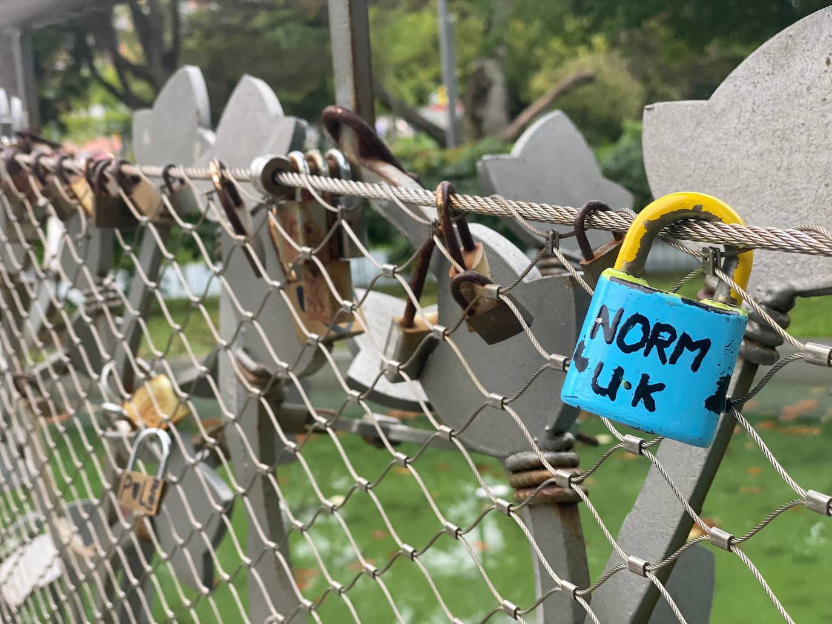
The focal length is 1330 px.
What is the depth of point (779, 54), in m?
0.489
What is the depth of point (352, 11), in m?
0.614
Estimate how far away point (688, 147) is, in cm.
52.0
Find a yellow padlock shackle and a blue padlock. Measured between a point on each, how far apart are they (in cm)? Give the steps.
Yellow padlock shackle: at (673, 215), depth ≈ 42.6 cm
Blue padlock: at (660, 337), depth ≈ 41.2 cm
Offset in the image plane ≈ 3.9 cm
Depth offset = 42.6 − 41.2 = 1.4 cm
Distance = √(offset in the image plane² + depth offset²) = √(3.9² + 1.4²) = 4.1 cm
